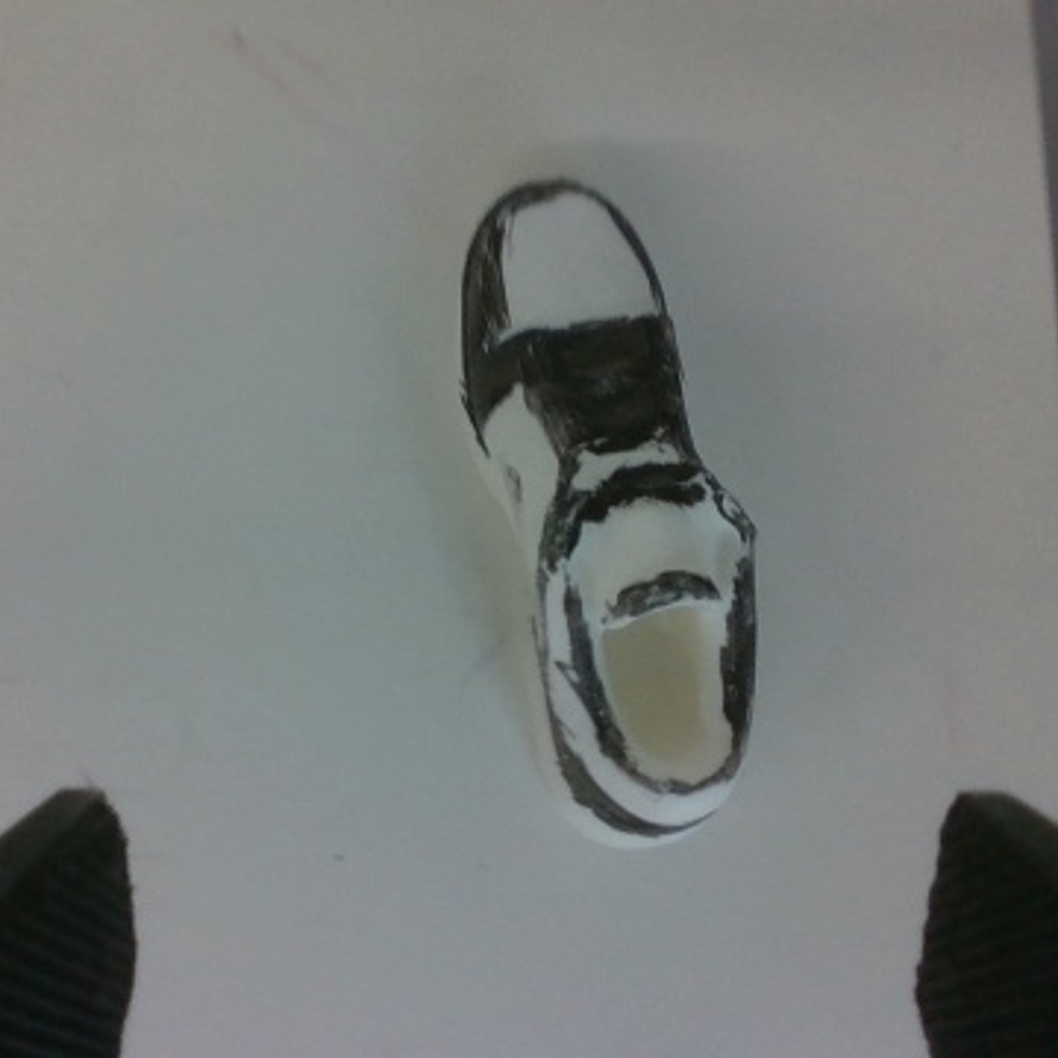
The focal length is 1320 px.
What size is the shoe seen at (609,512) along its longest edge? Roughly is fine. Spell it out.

One hundred sixty millimetres

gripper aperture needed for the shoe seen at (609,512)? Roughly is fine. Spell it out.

Forty-eight millimetres

